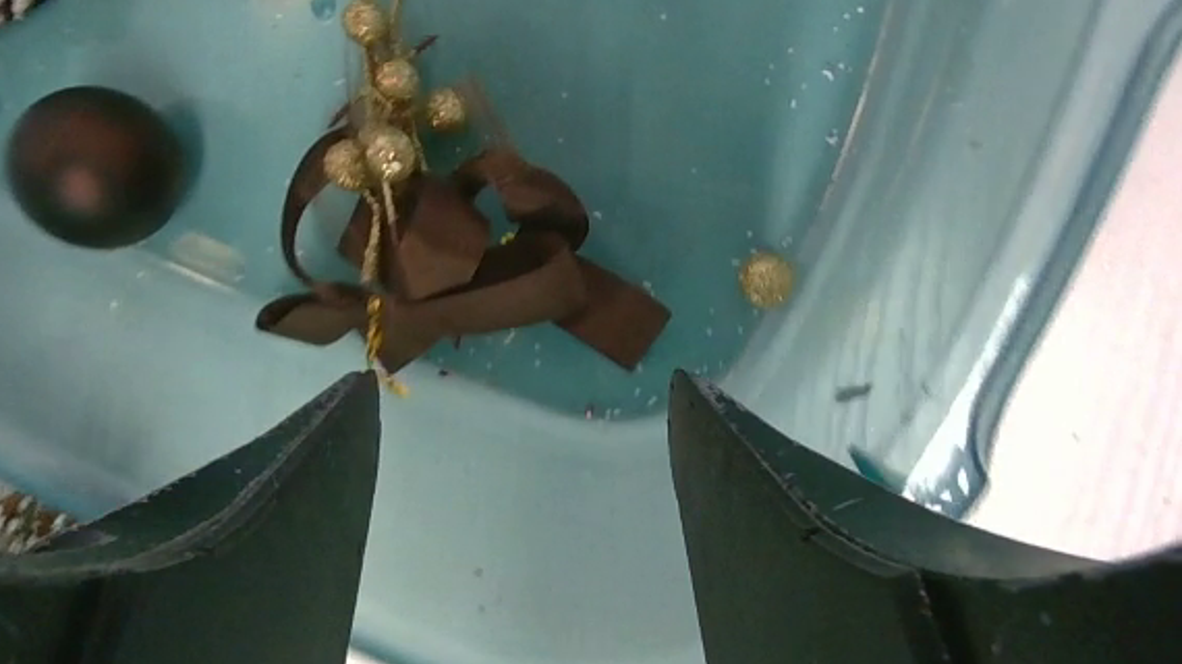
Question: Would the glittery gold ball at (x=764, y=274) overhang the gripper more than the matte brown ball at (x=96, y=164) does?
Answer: no

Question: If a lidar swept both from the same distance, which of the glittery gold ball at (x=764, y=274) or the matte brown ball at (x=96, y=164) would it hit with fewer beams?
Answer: the glittery gold ball

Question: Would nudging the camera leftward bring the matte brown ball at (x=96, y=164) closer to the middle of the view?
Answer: yes

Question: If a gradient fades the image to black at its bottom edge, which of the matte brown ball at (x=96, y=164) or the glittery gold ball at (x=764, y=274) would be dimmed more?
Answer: the glittery gold ball

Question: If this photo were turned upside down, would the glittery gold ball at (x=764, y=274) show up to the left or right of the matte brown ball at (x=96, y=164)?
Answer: left

